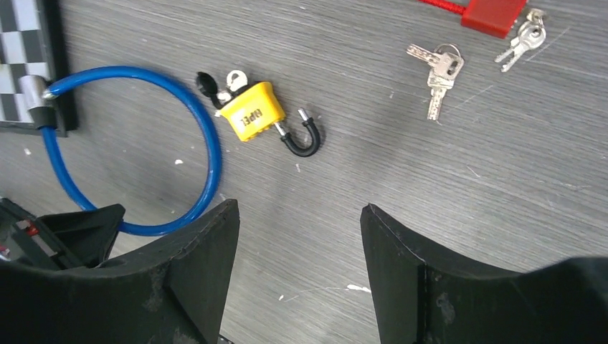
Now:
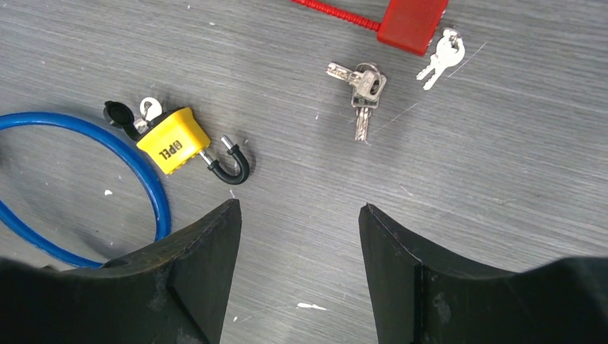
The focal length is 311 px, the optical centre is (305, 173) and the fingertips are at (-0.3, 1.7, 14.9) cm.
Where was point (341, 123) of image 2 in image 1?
[415, 102]
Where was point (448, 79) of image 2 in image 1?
[526, 63]
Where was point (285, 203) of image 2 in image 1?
[349, 179]
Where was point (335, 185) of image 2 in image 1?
[401, 163]
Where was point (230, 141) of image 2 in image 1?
[306, 114]
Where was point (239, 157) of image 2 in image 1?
[312, 129]
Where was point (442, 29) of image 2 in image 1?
[526, 14]
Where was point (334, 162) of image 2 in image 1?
[403, 140]
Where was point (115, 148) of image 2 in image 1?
[197, 116]
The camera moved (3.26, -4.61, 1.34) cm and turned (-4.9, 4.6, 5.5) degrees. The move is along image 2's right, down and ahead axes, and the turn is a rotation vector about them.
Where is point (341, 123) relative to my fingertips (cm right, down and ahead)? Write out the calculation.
Match in image 1: (415, 102)
Lens distortion: small
Without the rotation = (415, 102) rotated by (4.9, -4.6, -5.5) degrees = (381, 66)
Parallax in y = 66 − 123 = -57 px
Pixels from centre = 66 − 173 = -107 px
Depth = (focal length × move down − pixels from centre × move ahead) ÷ parallax = (311 × (-4.61) − (-107) × 1.34) ÷ (-57) = (-1433.71 − (-143.38)) ÷ (-57) = -1290.33 ÷ (-57) = 22.6 cm
Right of the camera = (x − centre x) × depth ÷ focal length = (341 − 305) × 22.6 ÷ 311 = 2.6 cm
Down from the camera = (y − centre y) × depth ÷ focal length = (123 − 173) × 22.6 ÷ 311 = -3.6 cm
Offset = (right, down, depth) − fingertips = (2.6, -3.6, 22.6) − (-0.3, 1.7, 14.9) = (2.9, -5.3, 7.7) cm
Is that point where the fingertips would close? no
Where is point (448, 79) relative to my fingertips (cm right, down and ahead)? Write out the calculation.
Match in image 1: (526, 63)
Lens distortion: small
Without the rotation = (526, 63) rotated by (4.9, -4.6, -5.5) degrees = (485, 19)
Parallax in y = 19 − 79 = -60 px
Pixels from centre = 19 − 173 = -154 px
Depth = (focal length × move down − pixels from centre × move ahead) ÷ parallax = (311 × (-4.61) − (-154) × 1.34) ÷ (-60) = (-1433.71 − (-206.36)) ÷ (-60) = -1227.35 ÷ (-60) = 20.5 cm
Right of the camera = (x − centre x) × depth ÷ focal length = (448 − 305) × 20.5 ÷ 311 = 9.4 cm
Down from the camera = (y − centre y) × depth ÷ focal length = (79 − 173) × 20.5 ÷ 311 = -6.2 cm
Offset = (right, down, depth) − fingertips = (9.4, -6.2, 20.5) − (-0.3, 1.7, 14.9) = (9.7, -7.9, 5.6) cm
Is that point where the fingertips would close? no
